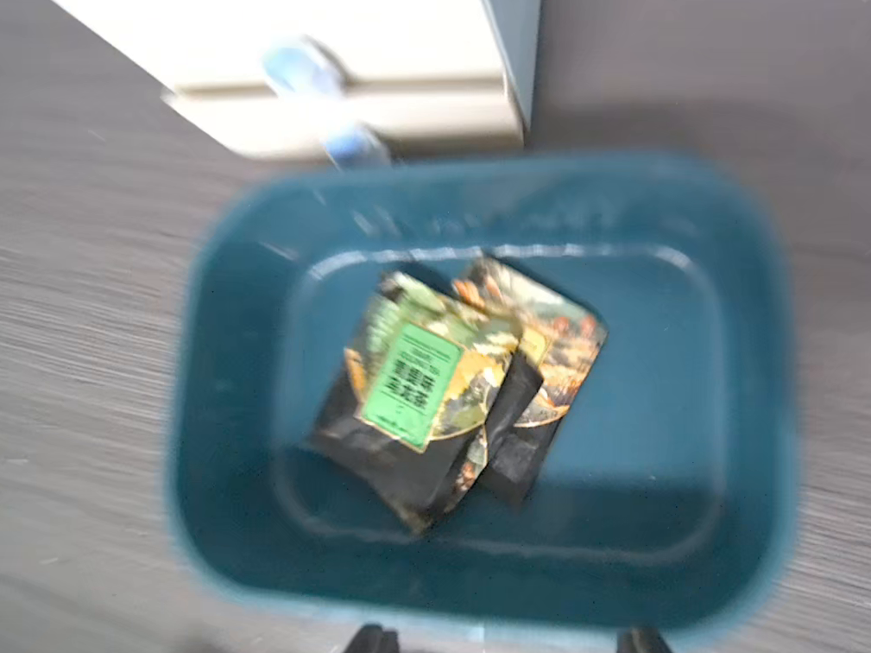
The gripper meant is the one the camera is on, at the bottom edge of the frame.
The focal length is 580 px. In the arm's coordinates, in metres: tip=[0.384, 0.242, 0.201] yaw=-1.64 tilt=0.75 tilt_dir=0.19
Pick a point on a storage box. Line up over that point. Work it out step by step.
Storage box: pixel (223, 372)
Going straight down, the gripper lands at: (616, 547)
Offset right in the picture ≈ -0.168 m
Offset up in the picture ≈ 0.069 m
Picture right, in the arm's axes = (cos(yaw), sin(yaw)) = (cos(-1.64), sin(-1.64)) = (-0.069, -0.998)
Picture up, in the arm's axes = (-sin(yaw), cos(yaw)) = (0.998, -0.069)
Move = offset right × picture right + offset up × picture up = -0.168 × (-0.069, -0.998) + 0.069 × (0.998, -0.069) = (0.080, 0.163) m
New position = tip + move = (0.384, 0.242) + (0.080, 0.163) = (0.464, 0.405) m
Length of the move = √(0.080² + 0.163²) = 0.182 m
Lined up before moving (within 0.02 m)? 0.182 ≥ 0.02, so no
